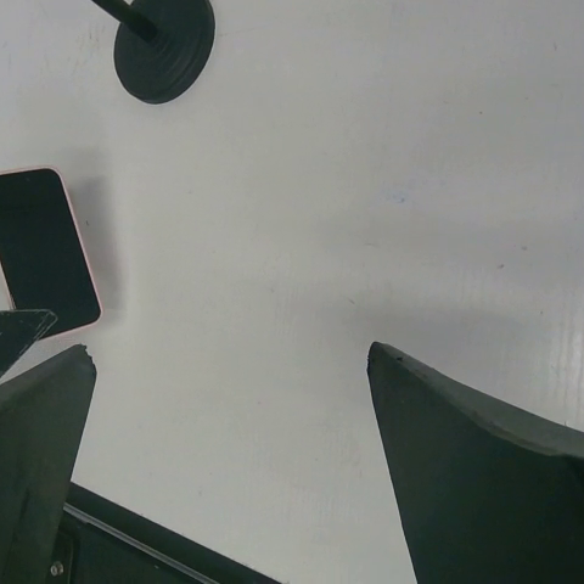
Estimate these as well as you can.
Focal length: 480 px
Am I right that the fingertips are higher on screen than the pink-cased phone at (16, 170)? No.
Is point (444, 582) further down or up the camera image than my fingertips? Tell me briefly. In the camera image, point (444, 582) appears further down.
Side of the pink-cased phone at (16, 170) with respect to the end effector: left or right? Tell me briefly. Left, judging by the image.
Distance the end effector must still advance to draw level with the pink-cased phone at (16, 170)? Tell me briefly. 273 mm along the approach axis.
